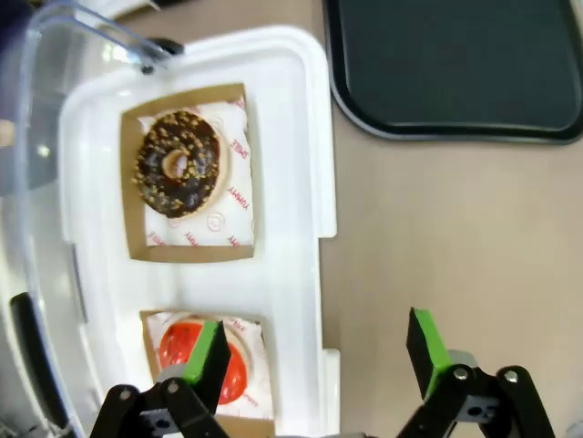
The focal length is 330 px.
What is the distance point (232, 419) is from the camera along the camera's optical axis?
1.029 ft

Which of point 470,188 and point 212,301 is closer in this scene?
point 470,188

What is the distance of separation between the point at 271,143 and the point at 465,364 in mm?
233

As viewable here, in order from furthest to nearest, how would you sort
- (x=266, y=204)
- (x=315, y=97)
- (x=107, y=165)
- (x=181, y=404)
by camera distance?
(x=107, y=165) → (x=266, y=204) → (x=315, y=97) → (x=181, y=404)

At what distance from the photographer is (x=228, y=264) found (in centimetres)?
30.0

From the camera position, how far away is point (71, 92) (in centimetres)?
30.4

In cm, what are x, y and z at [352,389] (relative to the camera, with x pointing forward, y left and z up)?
(29.2, -5.9, -16.1)

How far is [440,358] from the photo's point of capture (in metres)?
0.10

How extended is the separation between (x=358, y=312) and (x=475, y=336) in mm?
117

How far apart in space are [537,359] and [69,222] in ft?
1.75

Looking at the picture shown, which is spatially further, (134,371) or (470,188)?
(134,371)

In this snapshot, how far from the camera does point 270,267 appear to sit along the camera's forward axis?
11.46 inches

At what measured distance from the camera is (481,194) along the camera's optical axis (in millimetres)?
251

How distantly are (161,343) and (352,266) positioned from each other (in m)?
0.20

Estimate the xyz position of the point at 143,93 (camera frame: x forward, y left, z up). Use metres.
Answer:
(0.304, 0.155, 0.136)

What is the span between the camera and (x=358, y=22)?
256 mm

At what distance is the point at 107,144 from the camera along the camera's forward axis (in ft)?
1.05

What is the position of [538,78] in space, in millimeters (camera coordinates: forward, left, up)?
(225, -232, 137)

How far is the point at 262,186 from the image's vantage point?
28.5 centimetres

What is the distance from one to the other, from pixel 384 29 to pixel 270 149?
0.15m

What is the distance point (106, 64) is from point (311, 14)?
9.65 inches

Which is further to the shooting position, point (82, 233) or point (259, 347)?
point (82, 233)

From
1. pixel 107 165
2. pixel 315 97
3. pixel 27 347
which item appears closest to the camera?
pixel 27 347
